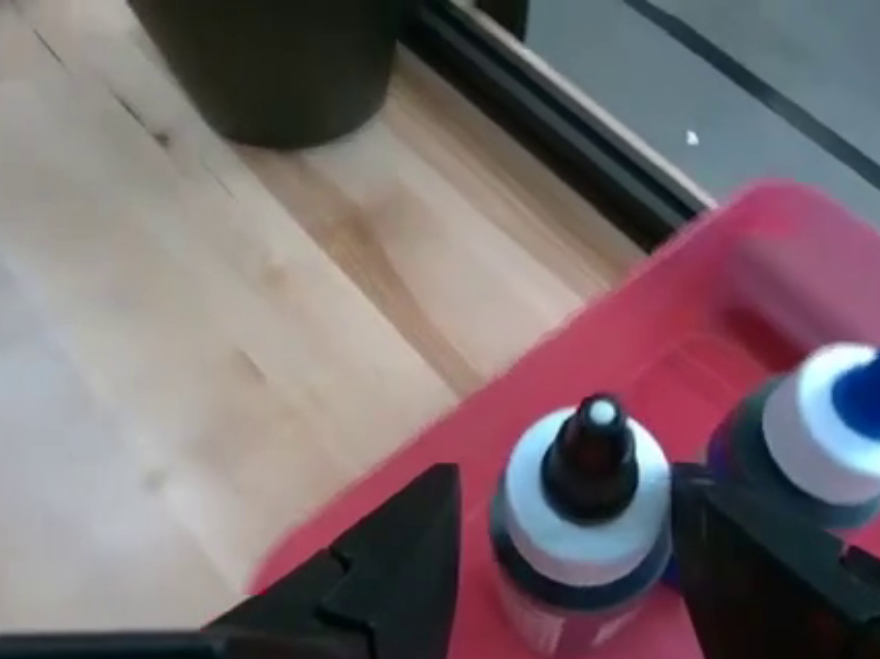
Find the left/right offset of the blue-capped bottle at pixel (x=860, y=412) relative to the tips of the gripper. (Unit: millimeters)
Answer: About 49 mm to the right, I think.
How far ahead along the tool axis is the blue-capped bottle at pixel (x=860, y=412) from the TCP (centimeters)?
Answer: 0.9 cm from the fingertips.
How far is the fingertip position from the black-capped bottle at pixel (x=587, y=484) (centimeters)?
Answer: About 0.8 cm from the black-capped bottle at pixel (x=587, y=484).
